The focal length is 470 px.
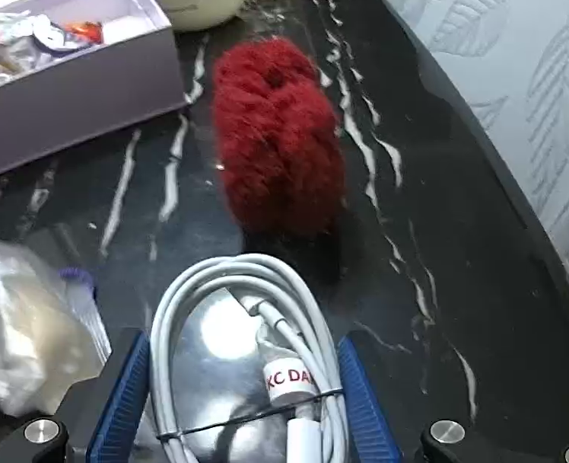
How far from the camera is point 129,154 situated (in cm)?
26.7

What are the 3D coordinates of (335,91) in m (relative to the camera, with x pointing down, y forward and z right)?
(-0.092, 0.300, 0.034)

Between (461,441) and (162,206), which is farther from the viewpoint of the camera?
(162,206)

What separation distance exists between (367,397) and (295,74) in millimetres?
151

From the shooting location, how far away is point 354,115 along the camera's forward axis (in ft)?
0.918

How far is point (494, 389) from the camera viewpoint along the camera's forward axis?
15.5 cm

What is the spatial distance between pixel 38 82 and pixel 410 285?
0.234m

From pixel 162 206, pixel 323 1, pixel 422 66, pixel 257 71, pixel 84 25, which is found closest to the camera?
pixel 257 71

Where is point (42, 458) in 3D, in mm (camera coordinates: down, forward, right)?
(39, 65, -40)

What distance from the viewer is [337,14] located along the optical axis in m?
0.399

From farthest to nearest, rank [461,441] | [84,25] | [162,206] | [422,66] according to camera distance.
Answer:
[84,25] > [422,66] > [162,206] > [461,441]

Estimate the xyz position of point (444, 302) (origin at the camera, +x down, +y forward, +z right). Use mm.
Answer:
(29, 184, 66)

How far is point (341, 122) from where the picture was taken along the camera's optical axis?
0.902 ft

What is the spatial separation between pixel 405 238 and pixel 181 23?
0.285m

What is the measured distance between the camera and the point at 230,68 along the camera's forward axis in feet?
0.679

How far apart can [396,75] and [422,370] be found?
221mm

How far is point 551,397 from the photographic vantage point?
15.0 centimetres

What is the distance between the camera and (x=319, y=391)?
11.1cm

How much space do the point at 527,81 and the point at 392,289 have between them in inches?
10.73

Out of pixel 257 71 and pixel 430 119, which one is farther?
pixel 430 119

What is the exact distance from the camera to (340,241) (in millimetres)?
210

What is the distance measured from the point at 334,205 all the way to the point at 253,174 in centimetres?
3.5

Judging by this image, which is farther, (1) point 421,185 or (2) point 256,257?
(1) point 421,185
